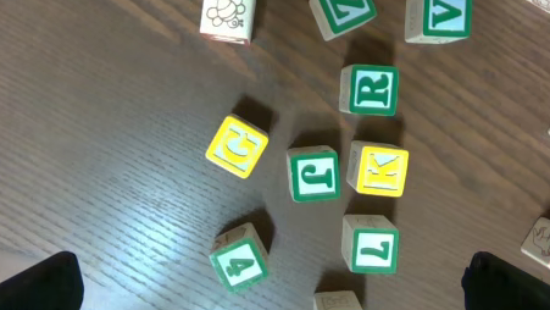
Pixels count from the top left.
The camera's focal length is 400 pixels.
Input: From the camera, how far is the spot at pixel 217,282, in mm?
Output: ~289 mm.
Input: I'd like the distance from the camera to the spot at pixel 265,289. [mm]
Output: ~291 mm.
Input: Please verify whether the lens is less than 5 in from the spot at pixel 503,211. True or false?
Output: False.
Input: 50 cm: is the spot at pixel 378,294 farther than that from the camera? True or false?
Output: False.
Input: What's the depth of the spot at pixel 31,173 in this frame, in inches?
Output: ~10.7 in.
